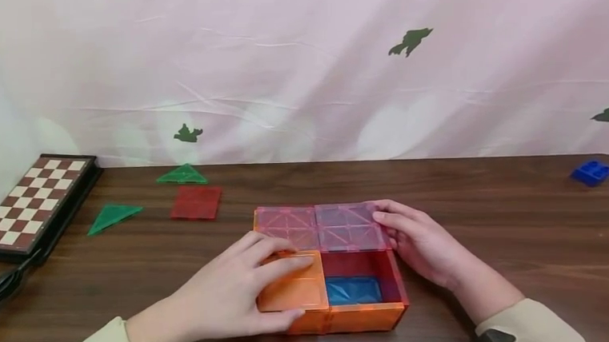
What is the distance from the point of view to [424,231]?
45.6 cm

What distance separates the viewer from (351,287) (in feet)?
1.605

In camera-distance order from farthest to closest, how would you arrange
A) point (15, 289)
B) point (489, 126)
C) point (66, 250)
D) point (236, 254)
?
point (489, 126)
point (66, 250)
point (15, 289)
point (236, 254)

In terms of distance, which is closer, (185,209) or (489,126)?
(185,209)

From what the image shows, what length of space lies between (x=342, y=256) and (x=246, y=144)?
258mm

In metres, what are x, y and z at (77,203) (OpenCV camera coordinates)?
(-0.391, 0.060, 0.578)

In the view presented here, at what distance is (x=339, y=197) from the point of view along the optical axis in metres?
0.608

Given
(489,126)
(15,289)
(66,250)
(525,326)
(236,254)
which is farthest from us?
(489,126)

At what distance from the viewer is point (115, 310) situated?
17.92 inches

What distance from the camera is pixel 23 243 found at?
1.569 feet

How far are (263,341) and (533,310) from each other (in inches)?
11.11

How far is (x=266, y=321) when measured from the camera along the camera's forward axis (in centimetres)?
33.9

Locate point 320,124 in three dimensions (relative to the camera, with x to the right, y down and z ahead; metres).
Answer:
(0.022, -0.081, 0.601)

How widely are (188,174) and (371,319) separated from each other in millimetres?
402

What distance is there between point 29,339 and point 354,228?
45.7 centimetres

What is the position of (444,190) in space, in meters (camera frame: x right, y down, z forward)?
(0.212, 0.036, 0.627)

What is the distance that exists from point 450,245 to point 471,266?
3.1cm

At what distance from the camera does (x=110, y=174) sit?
0.662 metres

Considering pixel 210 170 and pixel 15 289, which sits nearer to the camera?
pixel 15 289

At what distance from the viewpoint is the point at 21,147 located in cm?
58.8

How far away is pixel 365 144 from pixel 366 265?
0.237 m

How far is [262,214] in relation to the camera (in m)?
0.479

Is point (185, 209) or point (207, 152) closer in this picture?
point (185, 209)
